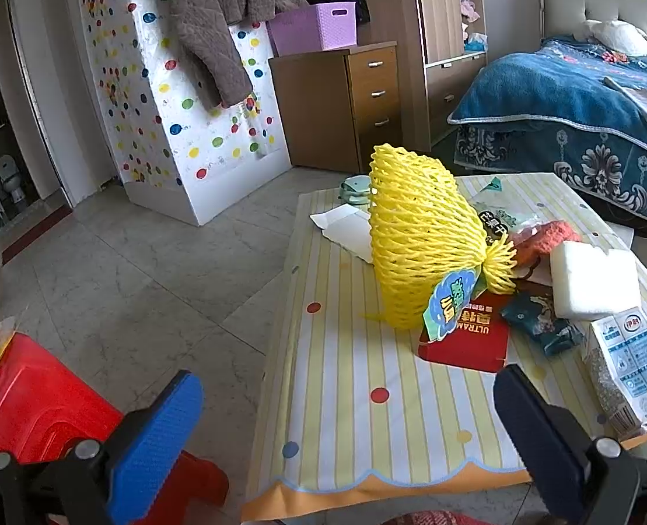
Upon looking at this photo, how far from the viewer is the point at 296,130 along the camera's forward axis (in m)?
1.652

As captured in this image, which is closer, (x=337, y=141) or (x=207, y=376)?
(x=207, y=376)

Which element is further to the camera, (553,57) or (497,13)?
(497,13)

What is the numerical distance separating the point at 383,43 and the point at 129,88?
3.625ft

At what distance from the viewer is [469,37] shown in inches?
79.98

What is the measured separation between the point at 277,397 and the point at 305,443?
0.190 feet

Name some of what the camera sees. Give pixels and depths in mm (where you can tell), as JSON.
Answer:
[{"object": "flattened milk carton", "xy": [640, 366], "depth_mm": 193}, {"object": "yellow foam net", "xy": [419, 243]}, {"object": "white foam block", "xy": [594, 278], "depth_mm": 253}, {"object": "red plastic stool", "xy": [34, 424]}, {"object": "striped cloth", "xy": [349, 407], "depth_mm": 268}, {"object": "red packet", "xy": [468, 339], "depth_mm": 286}]

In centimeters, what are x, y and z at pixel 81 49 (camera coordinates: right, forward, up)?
(-130.0, 133.3, 113.5)

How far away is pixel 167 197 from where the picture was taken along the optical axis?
154.2cm

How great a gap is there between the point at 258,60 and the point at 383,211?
1.503m

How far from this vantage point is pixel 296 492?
0.222 metres

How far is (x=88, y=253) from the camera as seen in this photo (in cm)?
157.9

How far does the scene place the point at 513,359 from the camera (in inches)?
10.55

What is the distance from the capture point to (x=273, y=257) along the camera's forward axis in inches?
48.33

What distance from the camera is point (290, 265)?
445mm

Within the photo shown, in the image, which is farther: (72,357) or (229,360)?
(72,357)

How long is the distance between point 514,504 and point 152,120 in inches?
64.33

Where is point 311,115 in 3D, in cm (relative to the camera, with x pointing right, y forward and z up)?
(-6.2, 153.8, 67.0)
